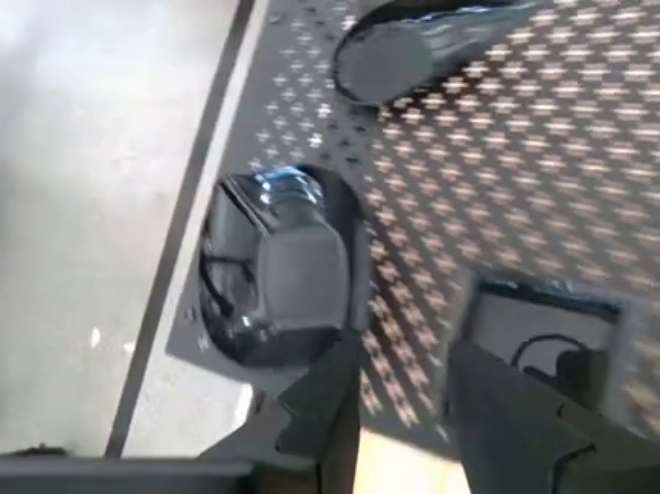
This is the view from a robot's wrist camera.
[request] Would the square plate near column 540, row 330 remain out ahead of the end effector after it moves 3.3 cm forward?
A. No B. Yes
[reply] B. Yes
[request] Which side would I find the square plate near column 540, row 330 on relative to my fingers, left or right?
A. right B. left
[reply] A. right
[request] How far should I advance the hand so its fingertips are level with the rounded plate near column 282, row 267?
A. 38.4 cm B. 9.0 cm C. 18.5 cm D. 4.3 cm
[reply] B. 9.0 cm
[request] Would a move to the left bring the gripper in line with the rounded plate near column 282, row 267?
A. Yes B. No
[reply] A. Yes
